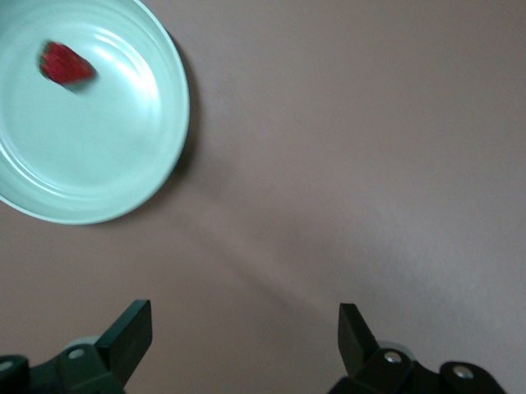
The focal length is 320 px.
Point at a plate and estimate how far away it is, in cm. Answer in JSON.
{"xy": [90, 149], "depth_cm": 27.5}
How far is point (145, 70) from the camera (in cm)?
26.7
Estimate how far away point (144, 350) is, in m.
0.142
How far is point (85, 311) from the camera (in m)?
0.304
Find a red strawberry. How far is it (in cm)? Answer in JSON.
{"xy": [61, 65], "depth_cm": 24.4}
